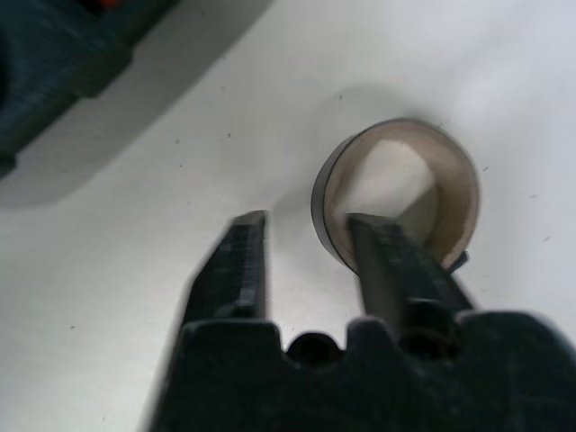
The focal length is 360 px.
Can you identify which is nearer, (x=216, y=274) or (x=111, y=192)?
(x=216, y=274)

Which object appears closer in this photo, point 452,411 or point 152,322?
point 452,411

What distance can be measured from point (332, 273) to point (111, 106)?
8.5cm

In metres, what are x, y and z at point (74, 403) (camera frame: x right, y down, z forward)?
(-0.066, 0.060, 0.111)

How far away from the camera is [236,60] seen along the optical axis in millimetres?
110

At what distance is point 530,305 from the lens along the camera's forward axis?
4.97 inches

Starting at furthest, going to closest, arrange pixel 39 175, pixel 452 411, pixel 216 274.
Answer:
1. pixel 39 175
2. pixel 216 274
3. pixel 452 411

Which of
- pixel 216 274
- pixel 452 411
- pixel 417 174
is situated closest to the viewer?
pixel 452 411

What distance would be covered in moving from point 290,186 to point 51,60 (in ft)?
0.23

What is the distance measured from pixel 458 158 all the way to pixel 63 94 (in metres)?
0.12

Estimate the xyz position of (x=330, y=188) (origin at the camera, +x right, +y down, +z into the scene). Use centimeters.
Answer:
(1.4, -0.8, 10.8)

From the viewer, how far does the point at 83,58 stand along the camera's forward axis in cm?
8.7

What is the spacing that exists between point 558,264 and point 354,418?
0.12 meters

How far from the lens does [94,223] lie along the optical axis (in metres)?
0.11

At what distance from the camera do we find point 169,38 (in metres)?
0.10

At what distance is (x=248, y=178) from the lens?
0.11 meters

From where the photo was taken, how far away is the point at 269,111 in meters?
0.11

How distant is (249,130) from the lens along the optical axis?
0.11m

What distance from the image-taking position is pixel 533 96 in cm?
12.3

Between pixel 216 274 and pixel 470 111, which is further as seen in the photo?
pixel 470 111

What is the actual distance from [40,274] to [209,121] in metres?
0.07

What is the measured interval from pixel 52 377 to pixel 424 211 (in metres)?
0.13

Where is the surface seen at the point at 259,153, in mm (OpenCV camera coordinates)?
(-7, -20, 112)
